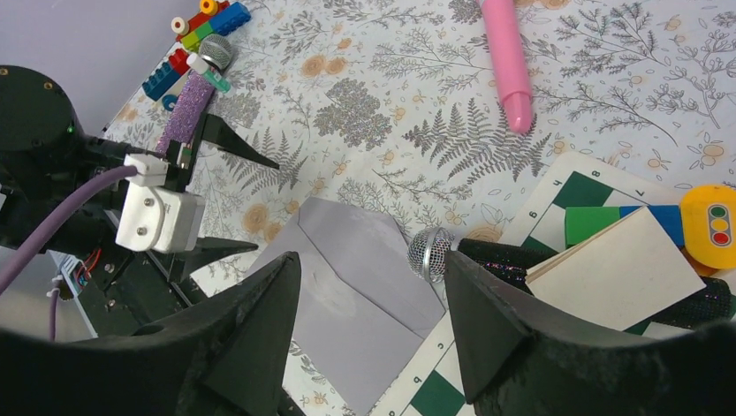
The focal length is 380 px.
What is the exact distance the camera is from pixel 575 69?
38.7cm

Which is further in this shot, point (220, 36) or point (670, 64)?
point (220, 36)

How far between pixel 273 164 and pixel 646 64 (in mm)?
379

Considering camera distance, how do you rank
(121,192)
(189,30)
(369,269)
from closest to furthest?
1. (121,192)
2. (369,269)
3. (189,30)

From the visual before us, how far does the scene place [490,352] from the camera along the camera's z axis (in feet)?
0.292

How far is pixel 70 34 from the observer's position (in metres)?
0.711

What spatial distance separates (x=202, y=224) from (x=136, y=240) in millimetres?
291

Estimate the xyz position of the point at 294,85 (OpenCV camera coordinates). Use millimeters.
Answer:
(-107, -179, 560)

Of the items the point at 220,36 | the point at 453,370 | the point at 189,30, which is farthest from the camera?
the point at 189,30

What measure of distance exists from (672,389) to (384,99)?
18.37 inches

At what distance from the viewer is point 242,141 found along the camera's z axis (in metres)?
0.358

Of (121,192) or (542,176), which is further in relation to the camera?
(542,176)

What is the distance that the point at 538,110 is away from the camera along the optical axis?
38.8cm

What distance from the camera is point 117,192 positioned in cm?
30.9

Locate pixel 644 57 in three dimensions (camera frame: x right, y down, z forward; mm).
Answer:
(267, -145, 363)

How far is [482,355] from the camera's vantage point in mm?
96

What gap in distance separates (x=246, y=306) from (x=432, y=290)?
0.967 ft

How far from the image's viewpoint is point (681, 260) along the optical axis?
0.813 ft

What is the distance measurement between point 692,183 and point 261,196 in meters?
0.453

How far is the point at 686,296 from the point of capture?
0.250 m

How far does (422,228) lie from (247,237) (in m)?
0.231

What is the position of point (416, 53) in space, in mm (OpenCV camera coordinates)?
(62, -196, 485)

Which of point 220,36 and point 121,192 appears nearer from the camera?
point 121,192
